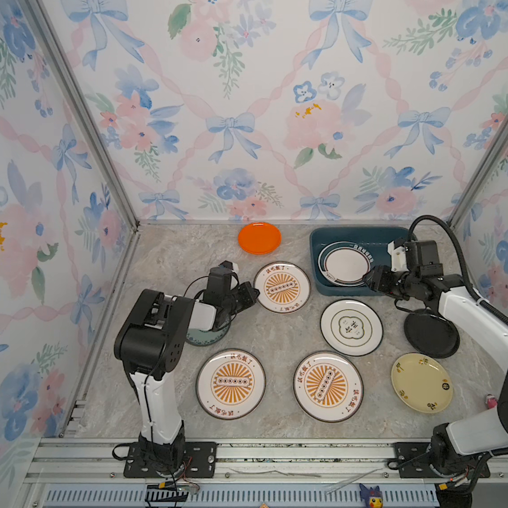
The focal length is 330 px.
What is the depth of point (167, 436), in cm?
63.0
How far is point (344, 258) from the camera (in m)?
1.111
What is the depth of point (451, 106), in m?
0.942
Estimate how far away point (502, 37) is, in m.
0.803
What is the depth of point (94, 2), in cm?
75.3
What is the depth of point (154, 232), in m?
1.209
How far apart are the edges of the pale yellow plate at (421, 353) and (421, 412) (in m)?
0.148
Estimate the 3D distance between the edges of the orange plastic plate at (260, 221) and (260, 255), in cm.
13.2
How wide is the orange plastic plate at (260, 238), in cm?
15.3
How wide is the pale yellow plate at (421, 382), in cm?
15.0
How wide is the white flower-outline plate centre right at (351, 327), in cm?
18.6
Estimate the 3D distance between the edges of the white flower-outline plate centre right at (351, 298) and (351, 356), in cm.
17.7
